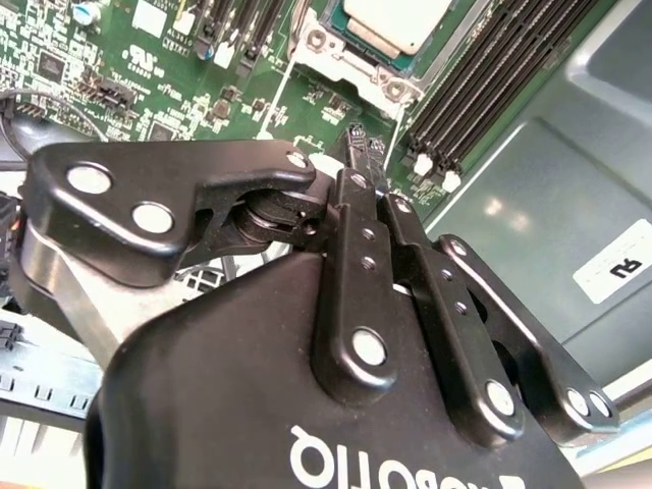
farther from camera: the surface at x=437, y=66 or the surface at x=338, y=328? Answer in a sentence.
The surface at x=437, y=66 is the more distant one.
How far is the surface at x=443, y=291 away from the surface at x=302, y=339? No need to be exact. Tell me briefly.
Somewhere around 4 centimetres.
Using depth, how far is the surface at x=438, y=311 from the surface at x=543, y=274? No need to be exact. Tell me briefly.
~10 centimetres
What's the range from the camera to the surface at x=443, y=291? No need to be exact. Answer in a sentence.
It's about 9 centimetres away.
